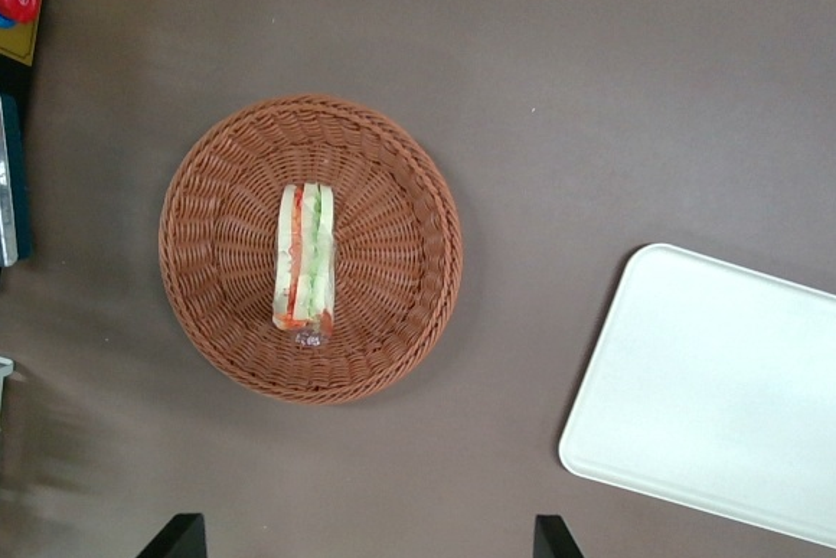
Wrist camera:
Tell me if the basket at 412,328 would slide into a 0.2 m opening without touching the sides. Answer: Nope.
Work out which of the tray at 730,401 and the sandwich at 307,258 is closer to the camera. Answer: The sandwich is closer to the camera.
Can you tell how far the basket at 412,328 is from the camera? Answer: 56.9 cm.
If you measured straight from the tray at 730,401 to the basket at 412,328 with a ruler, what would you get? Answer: ~35.6 cm
